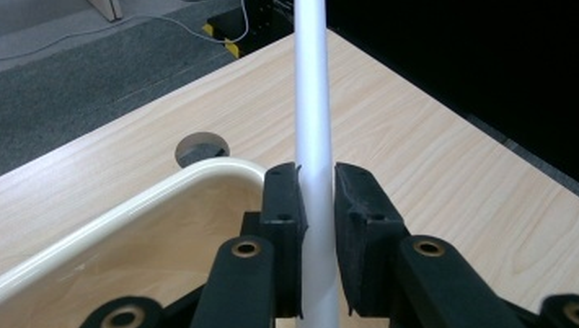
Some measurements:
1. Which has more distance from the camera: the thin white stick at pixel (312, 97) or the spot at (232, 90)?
the spot at (232, 90)
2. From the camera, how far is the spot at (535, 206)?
33.6 centimeters
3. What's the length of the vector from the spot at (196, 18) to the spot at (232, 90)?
129.3 centimeters
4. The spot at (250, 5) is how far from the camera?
139.7 centimeters
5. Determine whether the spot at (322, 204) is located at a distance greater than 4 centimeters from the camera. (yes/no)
yes
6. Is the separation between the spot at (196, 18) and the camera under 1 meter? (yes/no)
no
